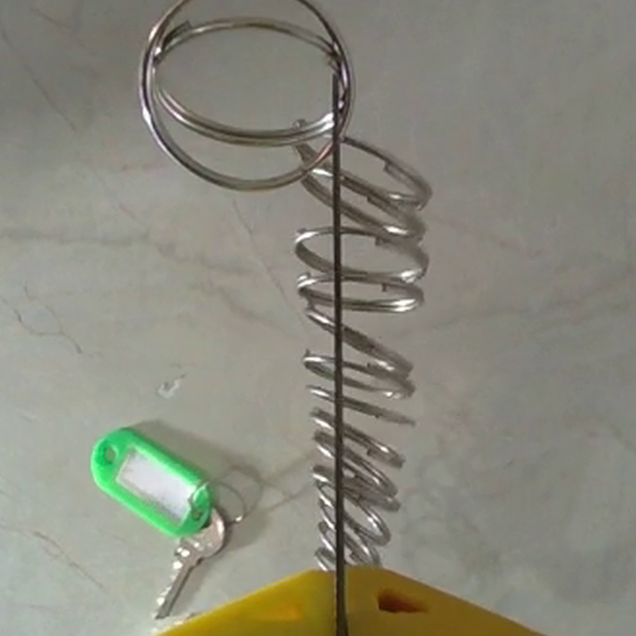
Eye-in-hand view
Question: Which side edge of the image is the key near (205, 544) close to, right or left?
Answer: left

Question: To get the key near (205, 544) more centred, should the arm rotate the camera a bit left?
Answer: yes

